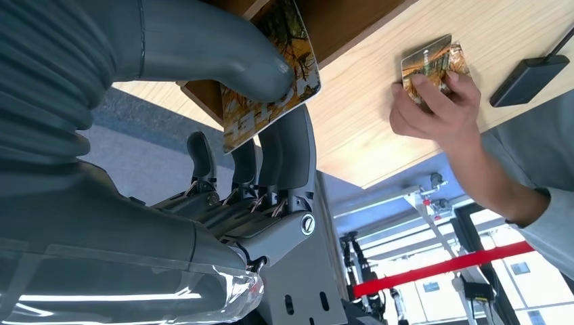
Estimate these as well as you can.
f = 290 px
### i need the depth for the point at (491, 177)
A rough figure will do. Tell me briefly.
The camera is separated from the point at (491, 177) by 18in.

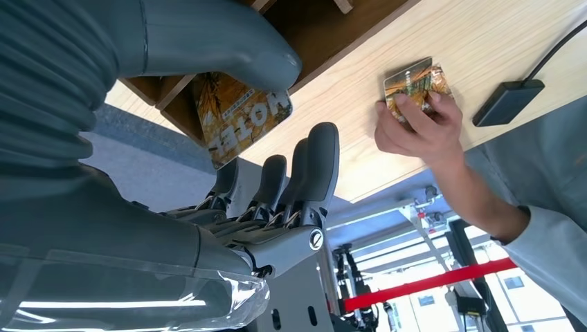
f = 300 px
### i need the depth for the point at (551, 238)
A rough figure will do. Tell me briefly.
The camera is separated from the point at (551, 238) by 19in.

